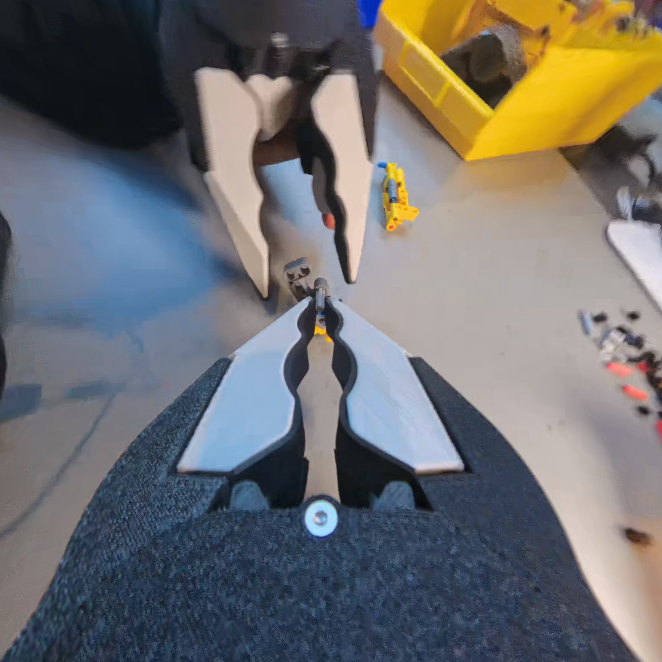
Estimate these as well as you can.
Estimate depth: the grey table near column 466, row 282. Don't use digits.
nine inches
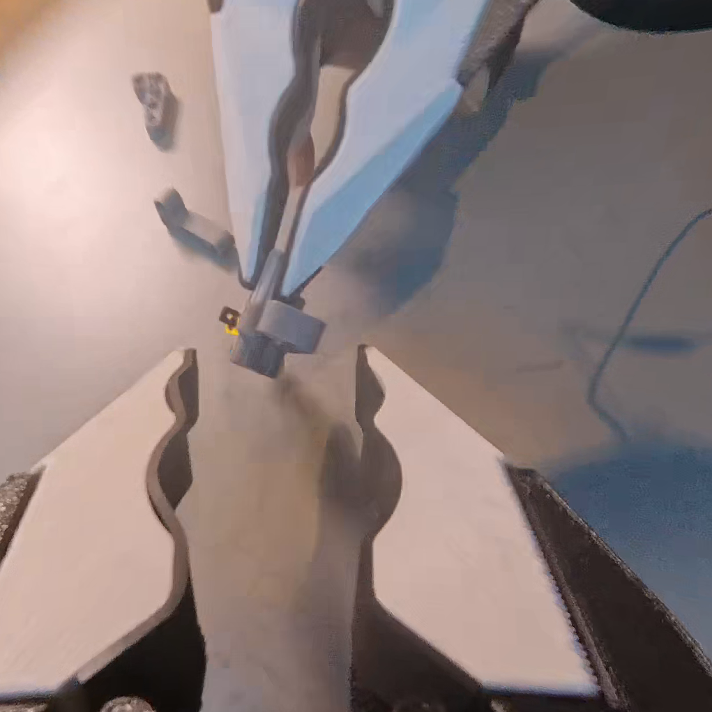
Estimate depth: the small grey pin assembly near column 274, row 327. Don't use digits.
six inches
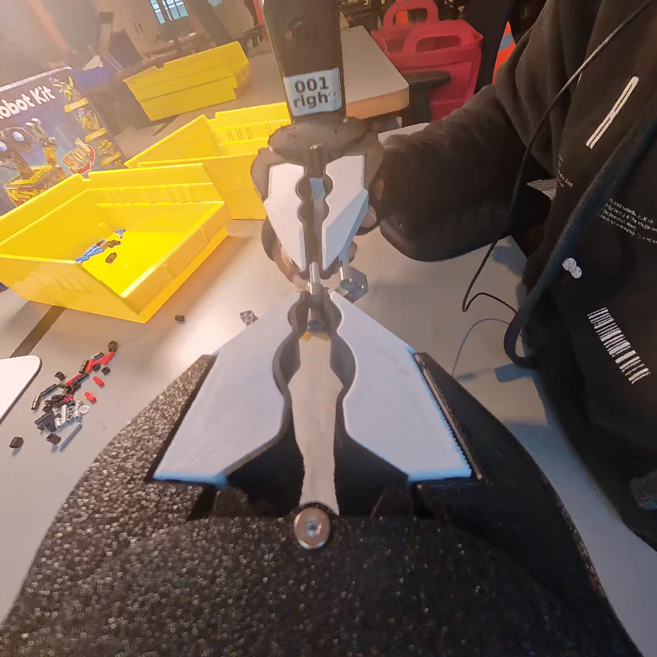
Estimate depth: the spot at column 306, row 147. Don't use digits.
nine inches
